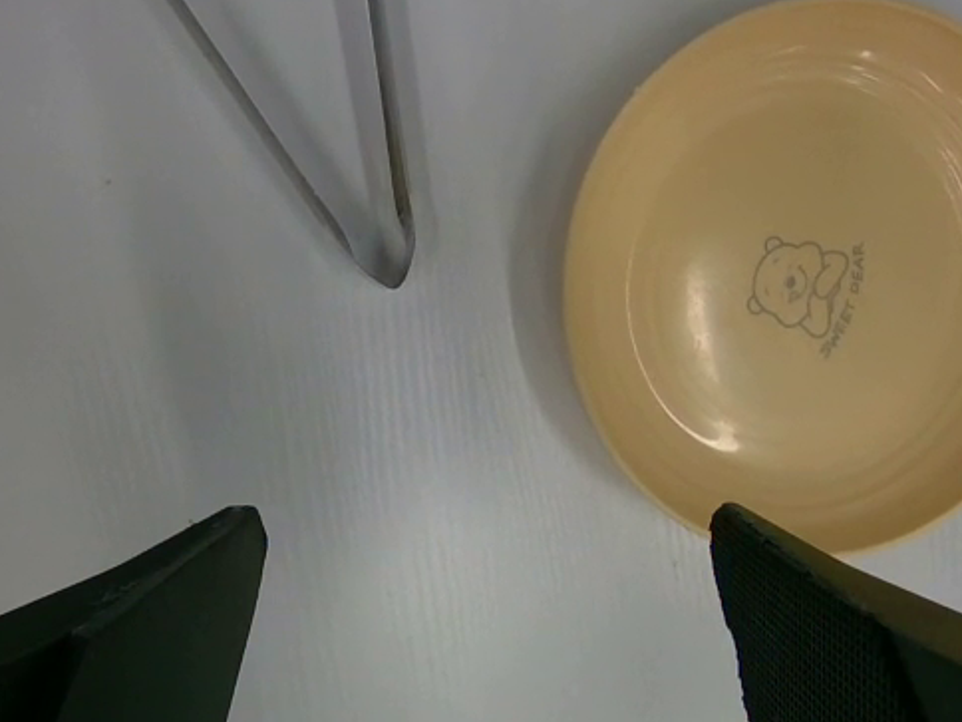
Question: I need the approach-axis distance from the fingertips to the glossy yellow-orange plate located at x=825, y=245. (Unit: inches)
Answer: 6.3 in

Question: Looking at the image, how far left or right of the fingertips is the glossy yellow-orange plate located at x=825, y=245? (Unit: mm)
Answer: 131 mm to the right

